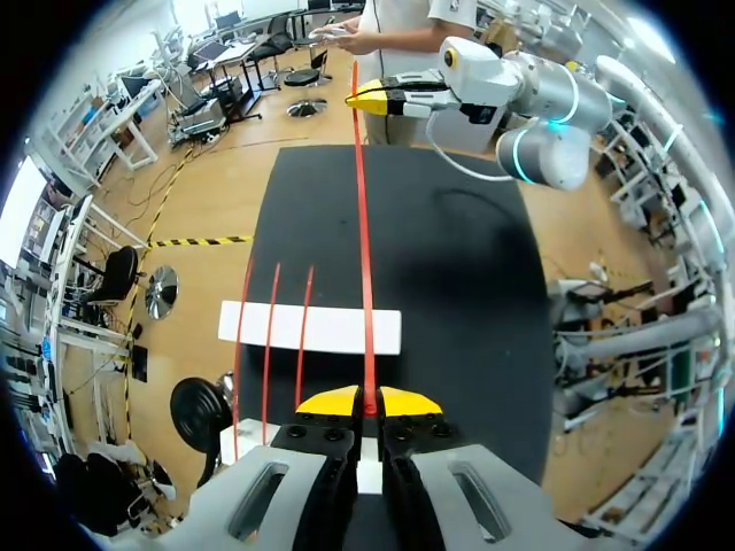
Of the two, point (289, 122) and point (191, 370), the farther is point (289, 122).
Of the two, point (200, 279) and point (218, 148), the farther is point (218, 148).
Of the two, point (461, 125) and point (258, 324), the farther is point (461, 125).
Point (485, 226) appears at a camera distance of 53 centimeters.
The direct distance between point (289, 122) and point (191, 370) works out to 207 centimeters.
